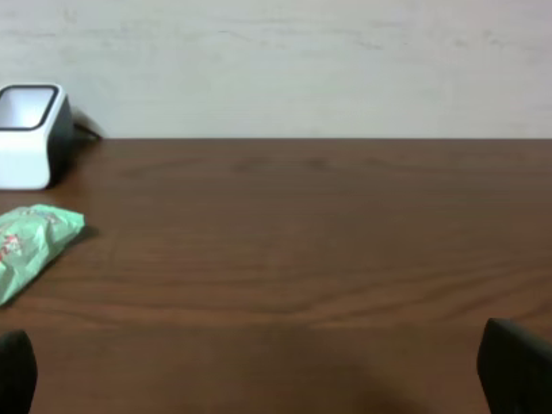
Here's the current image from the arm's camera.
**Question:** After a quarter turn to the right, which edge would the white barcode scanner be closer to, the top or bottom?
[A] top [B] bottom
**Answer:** A

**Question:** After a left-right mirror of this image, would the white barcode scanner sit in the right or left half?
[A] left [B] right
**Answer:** B

